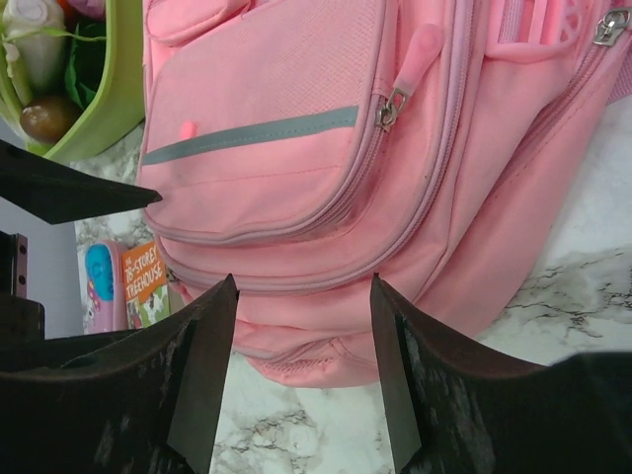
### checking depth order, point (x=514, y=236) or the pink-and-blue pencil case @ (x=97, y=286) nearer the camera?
Point (x=514, y=236), it seems.

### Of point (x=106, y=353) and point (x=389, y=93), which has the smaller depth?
That's point (x=106, y=353).

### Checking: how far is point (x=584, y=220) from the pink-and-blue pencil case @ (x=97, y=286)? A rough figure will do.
About 54 cm, straight-line.

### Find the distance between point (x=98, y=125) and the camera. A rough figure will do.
Maybe 46 cm.

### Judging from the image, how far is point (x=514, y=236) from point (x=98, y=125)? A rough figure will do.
47 cm or so.

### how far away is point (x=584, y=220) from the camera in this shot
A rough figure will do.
19 cm from the camera.

